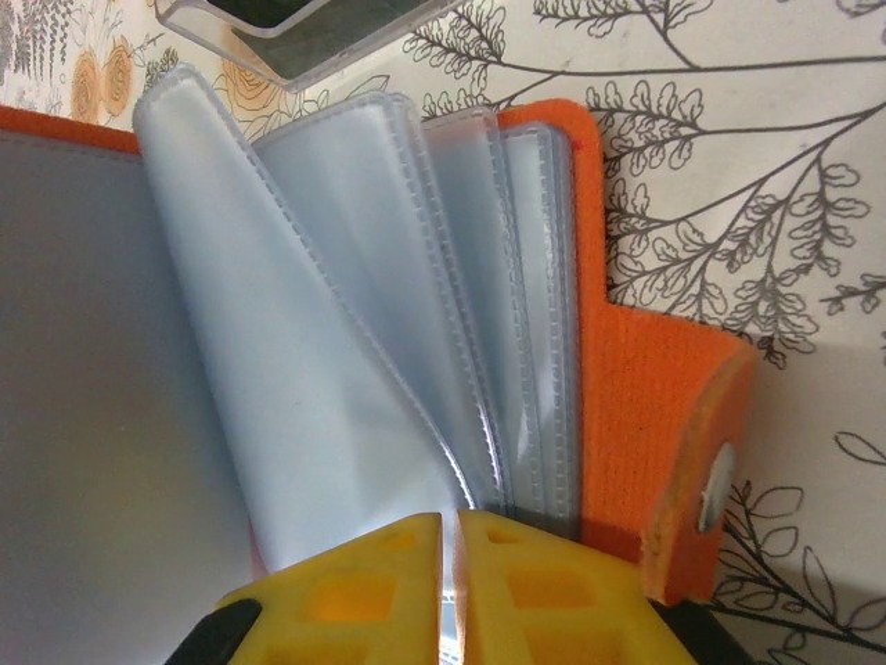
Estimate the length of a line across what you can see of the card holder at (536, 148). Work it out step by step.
Physical size ≈ 5.6 cm
Edges: (533, 122), (580, 502)
Size in pixels = √((580 - 533)² + (502 - 122)²) = 383 px
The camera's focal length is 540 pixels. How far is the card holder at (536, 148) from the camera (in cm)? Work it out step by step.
Depth = focal length × physical size / size in pixels = 540 × 5.6 / 383 = 7.9 cm
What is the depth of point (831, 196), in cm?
6.2
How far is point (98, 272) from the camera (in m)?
0.09
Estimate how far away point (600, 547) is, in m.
0.08
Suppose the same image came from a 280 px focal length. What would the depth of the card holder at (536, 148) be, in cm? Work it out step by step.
Depth = focal length × physical size / size in pixels = 280 × 5.6 / 383 = 4.1 cm
